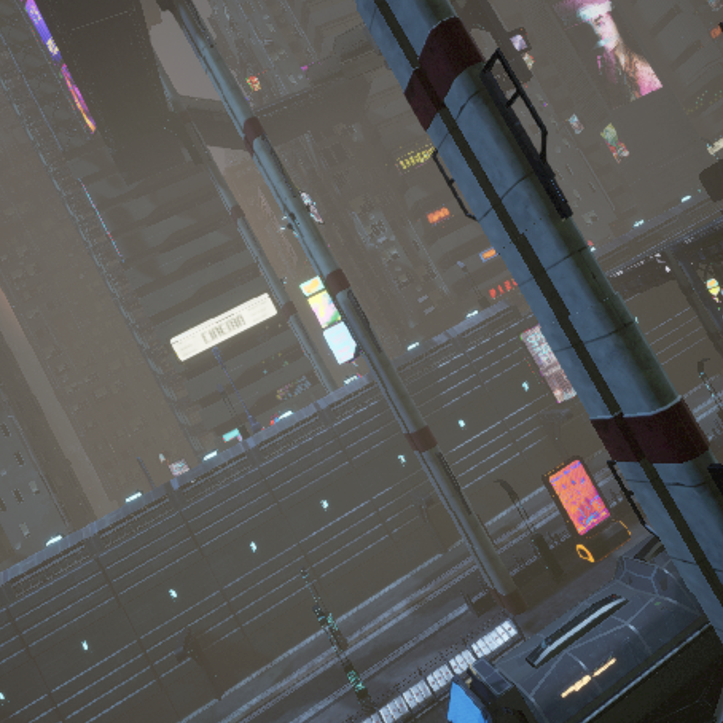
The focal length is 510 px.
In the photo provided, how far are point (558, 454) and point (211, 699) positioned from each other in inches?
1203

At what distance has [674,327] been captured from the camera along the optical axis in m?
44.6

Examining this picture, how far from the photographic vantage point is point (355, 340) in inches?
1028

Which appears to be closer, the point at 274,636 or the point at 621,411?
the point at 621,411

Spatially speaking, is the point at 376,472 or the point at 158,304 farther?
the point at 158,304

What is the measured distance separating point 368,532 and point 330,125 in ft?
130

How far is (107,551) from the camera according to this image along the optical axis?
32859 mm

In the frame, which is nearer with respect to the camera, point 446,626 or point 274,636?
point 446,626

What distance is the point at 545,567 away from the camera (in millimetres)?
27811

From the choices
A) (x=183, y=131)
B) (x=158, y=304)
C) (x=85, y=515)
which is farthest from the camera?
(x=85, y=515)

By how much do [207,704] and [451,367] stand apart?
28.8 meters

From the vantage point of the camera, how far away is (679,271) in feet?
98.6

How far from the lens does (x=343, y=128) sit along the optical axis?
5537 cm

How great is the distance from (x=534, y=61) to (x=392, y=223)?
24.7 meters

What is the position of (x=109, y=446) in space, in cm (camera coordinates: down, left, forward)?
(1196, 3549, 6946)

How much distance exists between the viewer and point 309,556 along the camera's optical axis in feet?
116

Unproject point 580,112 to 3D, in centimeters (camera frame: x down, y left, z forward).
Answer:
(-3004, -2625, 6358)

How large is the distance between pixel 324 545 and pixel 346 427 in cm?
847

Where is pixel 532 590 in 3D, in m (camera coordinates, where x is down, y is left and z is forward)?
(11.83, -8.78, 26.61)

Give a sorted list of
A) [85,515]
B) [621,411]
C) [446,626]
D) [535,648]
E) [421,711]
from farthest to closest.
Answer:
[85,515]
[446,626]
[421,711]
[535,648]
[621,411]

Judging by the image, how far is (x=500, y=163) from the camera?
10.8 m

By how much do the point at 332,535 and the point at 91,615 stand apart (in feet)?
54.1

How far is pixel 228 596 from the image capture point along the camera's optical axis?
111 ft
